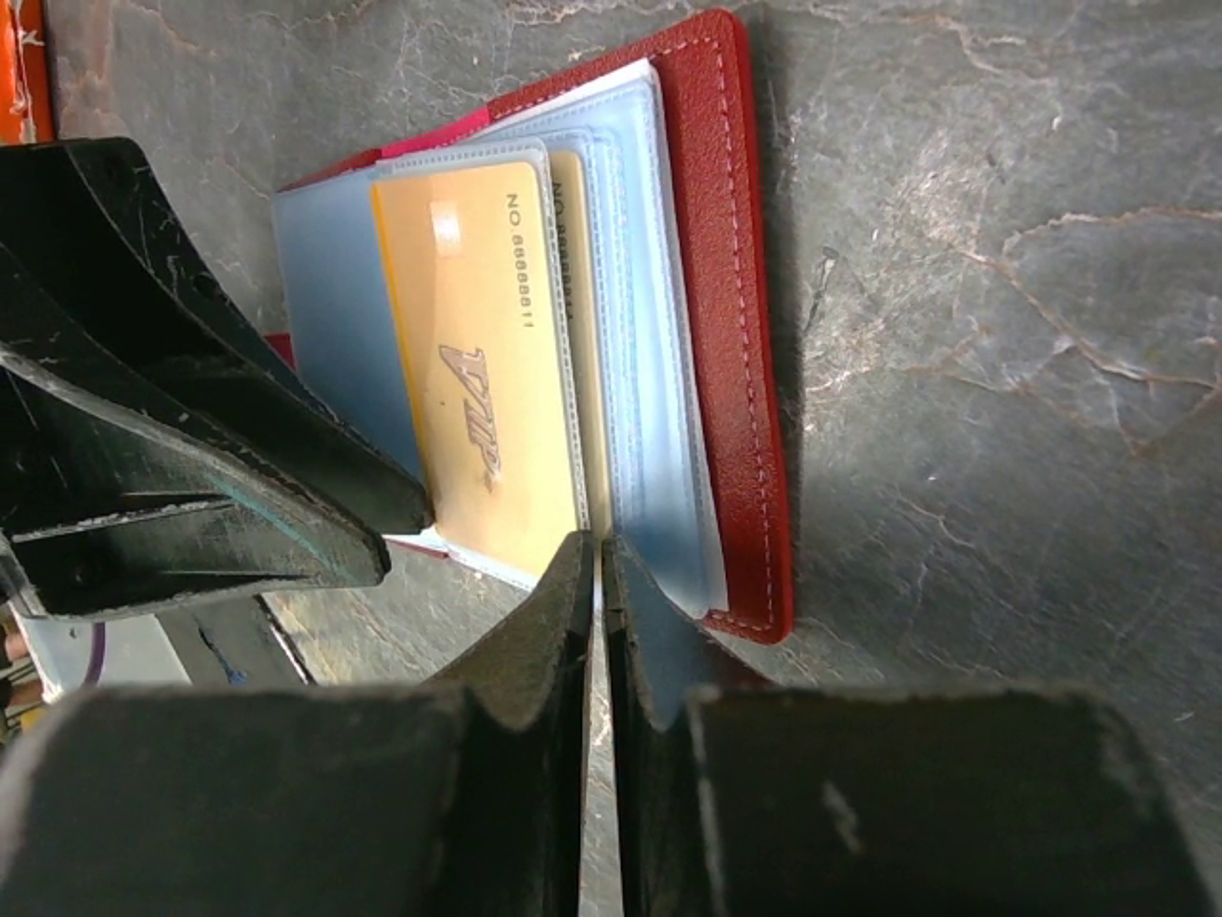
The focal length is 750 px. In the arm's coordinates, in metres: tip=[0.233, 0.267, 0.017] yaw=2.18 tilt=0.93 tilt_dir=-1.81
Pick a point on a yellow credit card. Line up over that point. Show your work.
Yellow credit card: pixel (464, 230)
Spot straight below the gripper: (629, 536)
Offset right in the image ≈ -0.027 m
Offset up in the image ≈ 0.061 m
Image right, in the arm's axes = (cos(yaw), sin(yaw)) = (cos(2.18), sin(2.18)) = (-0.572, 0.820)
Image up, in the arm's axes = (-sin(yaw), cos(yaw)) = (-0.820, -0.572)
Move = offset right * image right + offset up * image up = -0.027 * (-0.572, 0.820) + 0.061 * (-0.820, -0.572) = (-0.035, -0.057) m
Target = tip + move = (0.233, 0.267) + (-0.035, -0.057) = (0.198, 0.210) m
Length of the move = sqrt((-0.035)^2 + (-0.057)^2) = 0.067 m
Lined up to begin with (within 0.02 m)? 0.067 >= 0.02, so no
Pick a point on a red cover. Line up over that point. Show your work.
Red cover: pixel (701, 62)
Spot straight below the gripper: (629, 536)
Offset right in the image ≈ 0.025 m
Offset up in the image ≈ 0.084 m
Image right, in the arm's axes = (cos(yaw), sin(yaw)) = (cos(2.18), sin(2.18)) = (-0.572, 0.820)
Image up, in the arm's axes = (-sin(yaw), cos(yaw)) = (-0.820, -0.572)
Move = offset right * image right + offset up * image up = 0.025 * (-0.572, 0.820) + 0.084 * (-0.820, -0.572) = (-0.083, -0.028) m
Target = tip + move = (0.233, 0.267) + (-0.083, -0.028) = (0.150, 0.239) m
Length of the move = sqrt((-0.083)^2 + (-0.028)^2) = 0.088 m
Lined up to begin with (within 0.02 m)? 0.088 >= 0.02, so no
